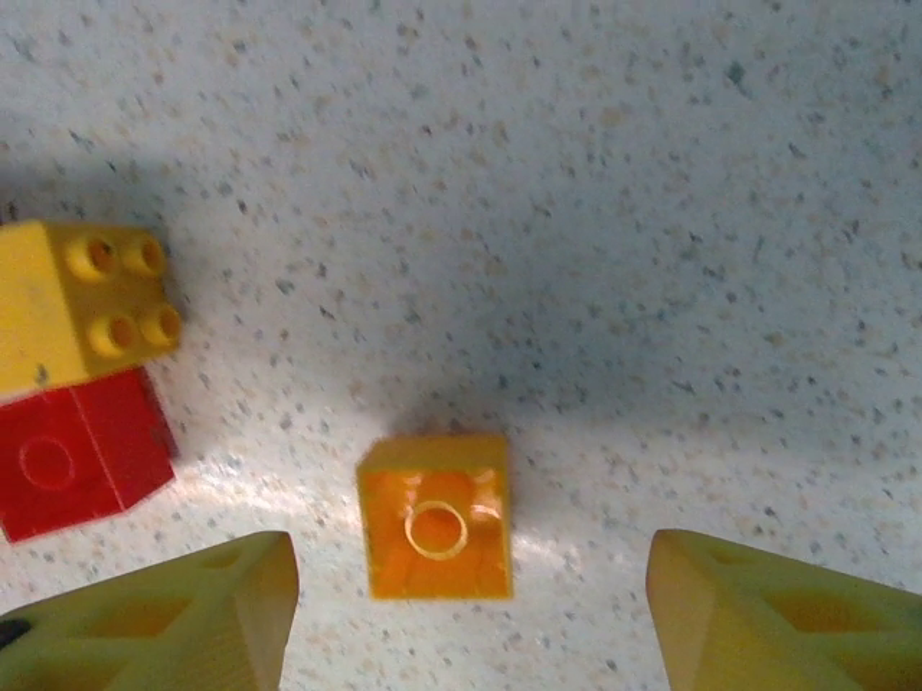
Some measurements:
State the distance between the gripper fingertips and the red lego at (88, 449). It measures 3.6 in.
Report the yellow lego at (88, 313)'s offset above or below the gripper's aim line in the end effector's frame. The gripper should go 1.2 in up.
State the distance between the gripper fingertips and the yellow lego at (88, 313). It measures 3.5 in.
